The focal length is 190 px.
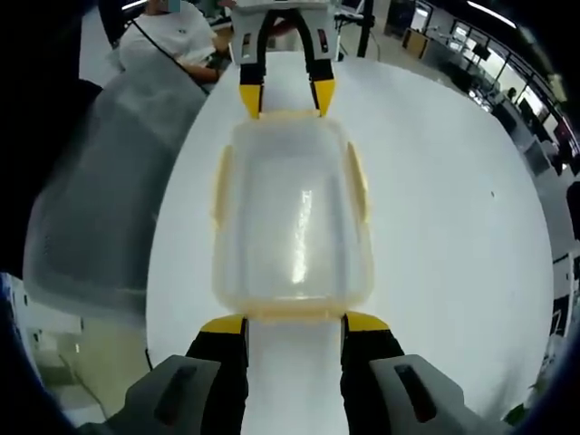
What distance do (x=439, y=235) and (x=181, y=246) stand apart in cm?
32.4

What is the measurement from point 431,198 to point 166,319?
376 mm

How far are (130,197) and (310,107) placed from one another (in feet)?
1.033

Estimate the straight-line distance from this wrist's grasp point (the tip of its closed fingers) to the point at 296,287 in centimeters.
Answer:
5.4

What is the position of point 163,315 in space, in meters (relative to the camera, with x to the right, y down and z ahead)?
(-0.150, 0.108, 0.168)

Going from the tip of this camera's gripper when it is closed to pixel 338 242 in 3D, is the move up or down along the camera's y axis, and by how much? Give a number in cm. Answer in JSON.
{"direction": "up", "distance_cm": 3.6}

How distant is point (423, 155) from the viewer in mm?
249

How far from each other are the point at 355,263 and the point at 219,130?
0.271 meters

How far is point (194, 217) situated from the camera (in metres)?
0.212

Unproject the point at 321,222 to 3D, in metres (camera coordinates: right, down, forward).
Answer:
(0.029, -0.001, 0.196)

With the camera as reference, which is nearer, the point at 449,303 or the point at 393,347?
the point at 393,347

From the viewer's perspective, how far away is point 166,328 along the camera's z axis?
16.3 centimetres

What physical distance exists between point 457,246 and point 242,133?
1.148ft

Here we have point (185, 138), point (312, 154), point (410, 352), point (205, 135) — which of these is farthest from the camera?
point (185, 138)

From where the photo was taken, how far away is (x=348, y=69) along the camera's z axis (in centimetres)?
35.7

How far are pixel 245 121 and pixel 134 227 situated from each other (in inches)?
9.12

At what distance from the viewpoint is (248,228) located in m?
0.203

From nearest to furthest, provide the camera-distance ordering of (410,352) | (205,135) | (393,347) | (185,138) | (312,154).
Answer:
(393,347) → (410,352) → (312,154) → (205,135) → (185,138)

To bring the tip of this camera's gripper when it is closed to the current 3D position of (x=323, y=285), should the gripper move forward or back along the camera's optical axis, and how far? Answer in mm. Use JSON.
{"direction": "forward", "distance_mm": 54}

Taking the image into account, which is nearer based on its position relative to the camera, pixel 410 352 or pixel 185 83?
pixel 410 352

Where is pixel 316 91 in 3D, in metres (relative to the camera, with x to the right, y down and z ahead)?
(0.023, -0.127, 0.154)

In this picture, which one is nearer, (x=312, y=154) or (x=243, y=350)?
(x=243, y=350)

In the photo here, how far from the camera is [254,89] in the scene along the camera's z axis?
150mm

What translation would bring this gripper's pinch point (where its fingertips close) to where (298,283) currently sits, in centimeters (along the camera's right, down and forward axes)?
(-0.5, 0.3, 5.4)

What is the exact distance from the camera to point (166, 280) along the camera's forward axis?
0.184 meters

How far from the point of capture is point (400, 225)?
0.205m

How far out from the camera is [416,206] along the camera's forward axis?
214 millimetres
